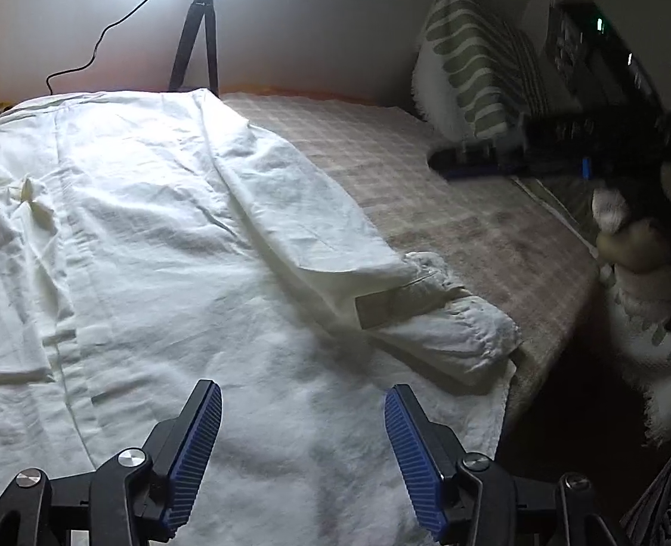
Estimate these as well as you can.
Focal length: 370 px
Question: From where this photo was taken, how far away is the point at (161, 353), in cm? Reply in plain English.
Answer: Maybe 16.9 centimetres.

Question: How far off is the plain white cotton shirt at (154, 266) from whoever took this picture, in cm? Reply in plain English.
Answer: Its depth is about 21.1 centimetres.

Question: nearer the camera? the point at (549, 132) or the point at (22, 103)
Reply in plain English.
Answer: The point at (549, 132) sits closer.

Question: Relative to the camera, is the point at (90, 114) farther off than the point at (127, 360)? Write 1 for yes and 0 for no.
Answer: 1

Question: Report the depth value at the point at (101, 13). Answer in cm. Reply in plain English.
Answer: 34.5 centimetres.

